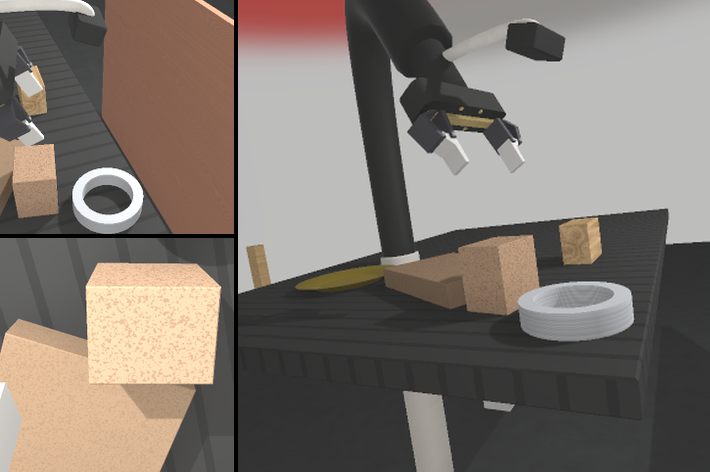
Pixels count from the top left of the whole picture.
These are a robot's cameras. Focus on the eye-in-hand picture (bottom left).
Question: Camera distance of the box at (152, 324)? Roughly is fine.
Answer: 19 cm

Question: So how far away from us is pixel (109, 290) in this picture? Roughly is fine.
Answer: 19 cm

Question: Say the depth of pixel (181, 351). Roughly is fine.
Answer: 20 cm

